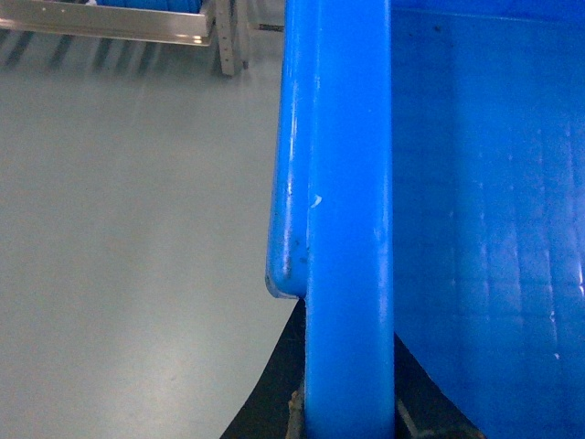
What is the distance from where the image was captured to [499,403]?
208 millimetres

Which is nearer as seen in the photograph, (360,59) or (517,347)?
(360,59)

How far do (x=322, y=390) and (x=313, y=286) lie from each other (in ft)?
0.06

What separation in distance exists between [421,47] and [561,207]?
0.14 m

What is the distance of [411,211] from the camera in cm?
23.7

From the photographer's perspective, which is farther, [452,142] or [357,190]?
[452,142]

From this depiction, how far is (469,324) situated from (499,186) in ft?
0.30

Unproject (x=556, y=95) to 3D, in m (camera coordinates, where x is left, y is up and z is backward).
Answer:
(-0.180, 0.094, -0.260)

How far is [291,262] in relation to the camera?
2.70 inches

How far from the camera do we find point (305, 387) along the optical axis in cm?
6.3

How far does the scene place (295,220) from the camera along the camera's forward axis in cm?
6.9

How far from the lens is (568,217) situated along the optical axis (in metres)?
0.25

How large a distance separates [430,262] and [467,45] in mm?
157

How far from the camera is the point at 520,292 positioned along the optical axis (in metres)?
0.23

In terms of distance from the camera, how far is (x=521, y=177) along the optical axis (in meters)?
0.24

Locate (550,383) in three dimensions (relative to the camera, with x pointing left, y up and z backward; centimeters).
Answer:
(-15.0, -9.4, -22.0)

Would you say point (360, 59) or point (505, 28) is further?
point (505, 28)

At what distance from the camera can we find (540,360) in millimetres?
219

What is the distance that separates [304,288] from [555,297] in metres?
0.23

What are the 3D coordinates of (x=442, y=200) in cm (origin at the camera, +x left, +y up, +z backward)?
(-9.0, 1.7, -23.5)

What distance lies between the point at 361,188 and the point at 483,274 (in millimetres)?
190
